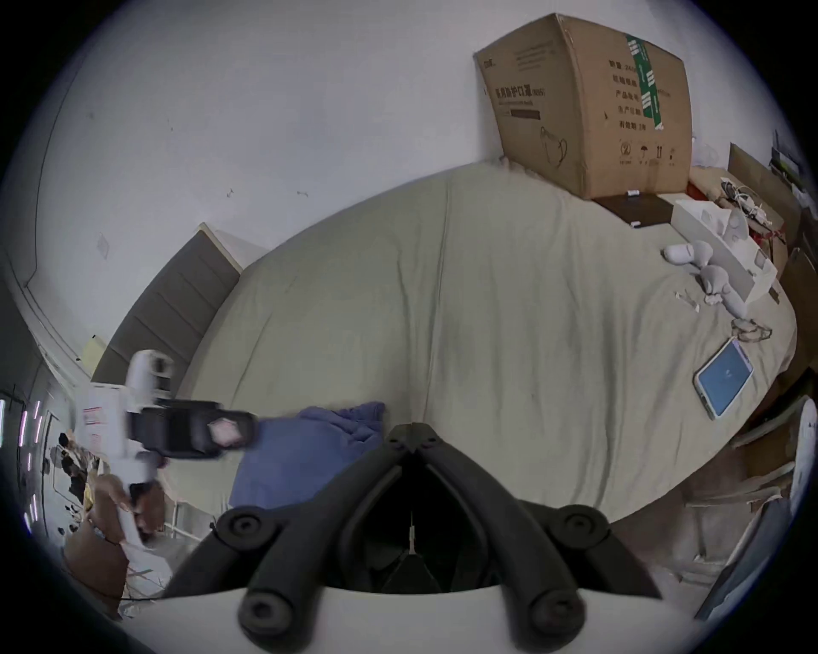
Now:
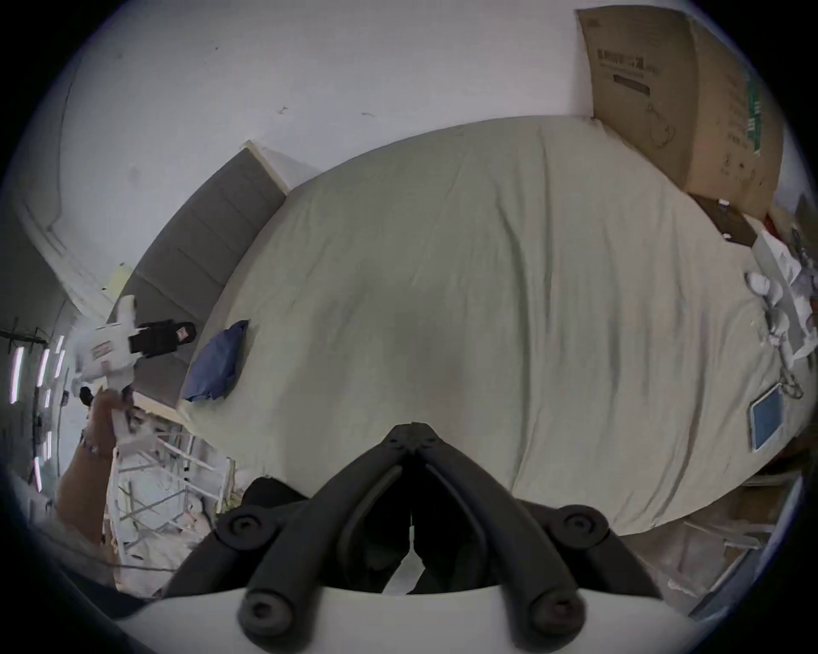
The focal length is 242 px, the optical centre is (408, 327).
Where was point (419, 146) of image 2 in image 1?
[346, 217]
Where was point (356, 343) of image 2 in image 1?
[288, 401]
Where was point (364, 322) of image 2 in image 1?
[293, 383]
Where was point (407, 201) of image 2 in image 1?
[330, 274]
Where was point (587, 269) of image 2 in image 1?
[470, 303]
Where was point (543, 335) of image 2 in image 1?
[427, 371]
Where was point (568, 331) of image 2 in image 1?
[449, 363]
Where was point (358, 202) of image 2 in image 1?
[293, 279]
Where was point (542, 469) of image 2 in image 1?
hidden
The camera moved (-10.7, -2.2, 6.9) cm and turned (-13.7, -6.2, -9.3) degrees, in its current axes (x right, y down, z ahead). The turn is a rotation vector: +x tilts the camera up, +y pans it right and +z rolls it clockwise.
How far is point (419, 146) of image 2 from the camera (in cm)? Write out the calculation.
Match in image 1: (346, 217)
Lens distortion: too large to triangulate
Depth by eye ~ 71.0 cm
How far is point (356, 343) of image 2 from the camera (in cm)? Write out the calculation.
Match in image 1: (288, 401)
Lens distortion: too large to triangulate
Depth by eye ~ 36.6 cm
